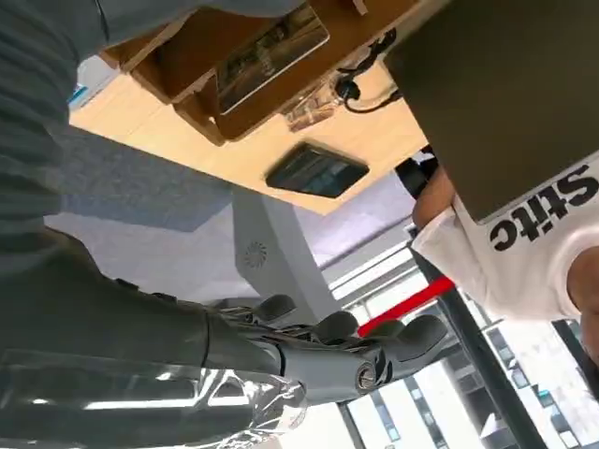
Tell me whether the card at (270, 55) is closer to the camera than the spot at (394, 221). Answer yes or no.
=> Yes.
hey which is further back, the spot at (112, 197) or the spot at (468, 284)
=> The spot at (112, 197).
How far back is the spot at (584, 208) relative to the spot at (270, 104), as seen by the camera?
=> 56.6 centimeters.
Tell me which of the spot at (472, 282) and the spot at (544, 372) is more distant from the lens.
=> The spot at (544, 372).
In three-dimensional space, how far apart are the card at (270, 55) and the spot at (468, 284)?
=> 87.4 centimeters.
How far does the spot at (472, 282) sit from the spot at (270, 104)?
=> 83.6 centimeters.
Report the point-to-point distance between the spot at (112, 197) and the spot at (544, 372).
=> 327.0 centimeters.
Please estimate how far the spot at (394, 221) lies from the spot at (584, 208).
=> 267.9 centimeters.
